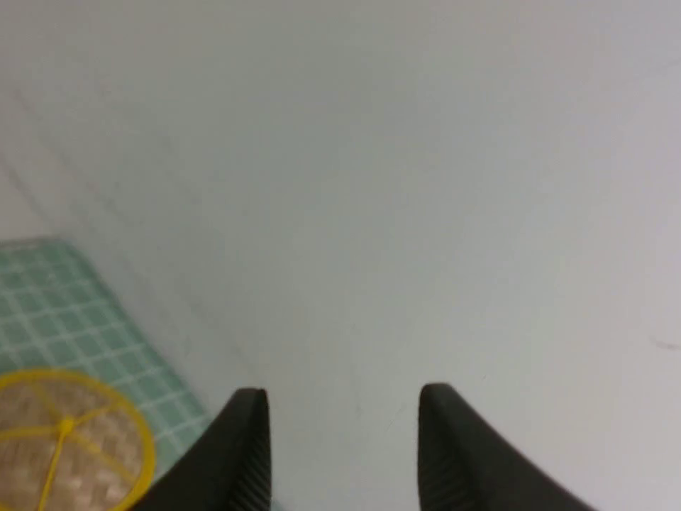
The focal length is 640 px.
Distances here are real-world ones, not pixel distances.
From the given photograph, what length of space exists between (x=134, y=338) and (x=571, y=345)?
638 millimetres

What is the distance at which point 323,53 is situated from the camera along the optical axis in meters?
0.71

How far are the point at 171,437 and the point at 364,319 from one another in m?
0.32

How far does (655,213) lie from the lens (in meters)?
0.54

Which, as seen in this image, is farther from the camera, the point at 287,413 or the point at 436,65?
the point at 287,413

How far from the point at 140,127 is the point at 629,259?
670mm

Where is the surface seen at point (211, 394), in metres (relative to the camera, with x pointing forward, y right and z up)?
(0.891, -0.180, -0.195)

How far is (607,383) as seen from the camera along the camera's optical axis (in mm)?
581

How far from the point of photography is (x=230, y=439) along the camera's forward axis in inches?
3.65

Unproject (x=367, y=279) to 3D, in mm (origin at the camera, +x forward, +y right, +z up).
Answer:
(719, 30, -27)

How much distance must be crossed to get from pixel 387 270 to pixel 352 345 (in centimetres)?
10.3

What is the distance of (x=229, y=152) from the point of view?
0.82 m

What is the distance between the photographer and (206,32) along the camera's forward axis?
2.666ft

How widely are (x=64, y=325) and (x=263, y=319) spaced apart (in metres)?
0.32

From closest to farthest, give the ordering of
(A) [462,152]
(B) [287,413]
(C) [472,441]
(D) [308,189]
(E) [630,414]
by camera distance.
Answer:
(C) [472,441]
(E) [630,414]
(A) [462,152]
(D) [308,189]
(B) [287,413]

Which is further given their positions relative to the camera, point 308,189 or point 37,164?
point 37,164

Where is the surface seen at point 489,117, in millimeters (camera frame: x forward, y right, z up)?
(611, 139, 129)

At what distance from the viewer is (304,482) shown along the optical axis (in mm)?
808

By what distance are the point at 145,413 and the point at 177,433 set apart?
0.05 metres

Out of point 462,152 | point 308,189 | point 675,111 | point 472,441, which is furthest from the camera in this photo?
point 308,189

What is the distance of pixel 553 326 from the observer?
1.976 feet

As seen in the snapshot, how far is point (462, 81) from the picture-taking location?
0.62 m

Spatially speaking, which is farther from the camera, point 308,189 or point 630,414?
point 308,189
